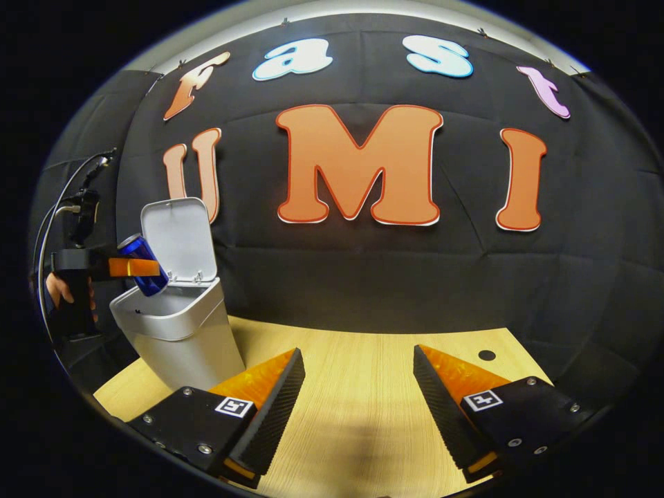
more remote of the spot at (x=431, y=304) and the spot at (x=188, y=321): spot at (x=431, y=304)
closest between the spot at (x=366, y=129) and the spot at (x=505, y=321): spot at (x=366, y=129)
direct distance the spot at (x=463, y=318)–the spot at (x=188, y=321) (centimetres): 75.7
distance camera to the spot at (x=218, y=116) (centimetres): 45.6
